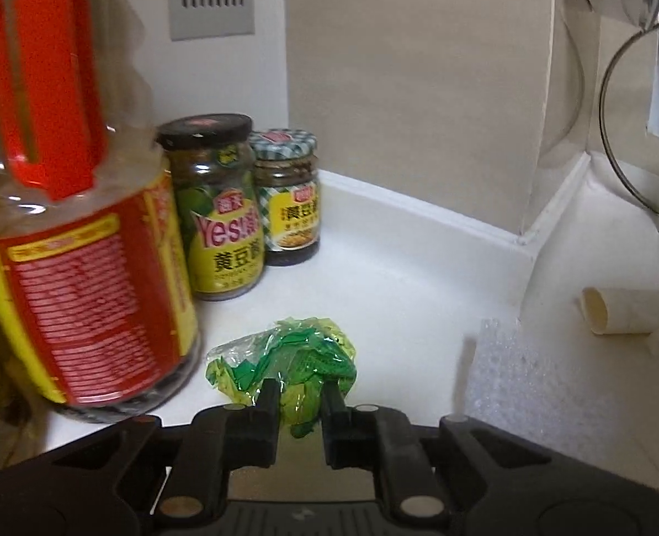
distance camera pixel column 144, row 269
6.7 in.
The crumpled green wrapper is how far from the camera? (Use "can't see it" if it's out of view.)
6.0 in.
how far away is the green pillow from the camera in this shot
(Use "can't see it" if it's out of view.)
can't see it
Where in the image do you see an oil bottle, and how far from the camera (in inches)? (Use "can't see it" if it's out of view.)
column 87, row 271, 5.8 in
